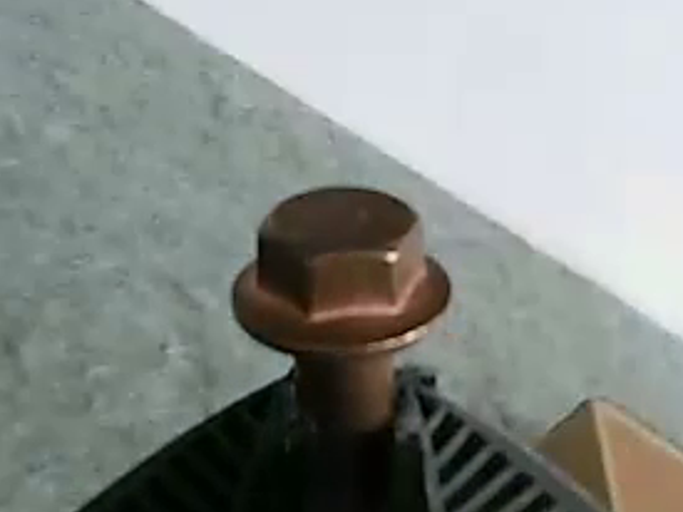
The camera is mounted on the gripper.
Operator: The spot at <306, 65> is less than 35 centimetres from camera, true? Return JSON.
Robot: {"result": false}
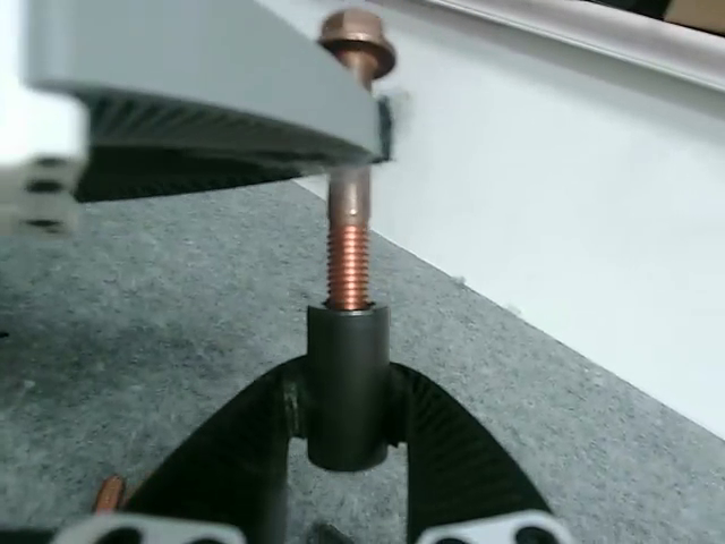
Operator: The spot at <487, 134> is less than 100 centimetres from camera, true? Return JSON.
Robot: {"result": true}
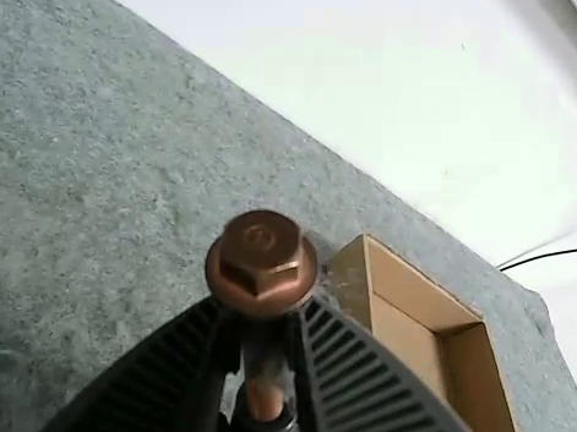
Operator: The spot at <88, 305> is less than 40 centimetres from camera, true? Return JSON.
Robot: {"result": true}
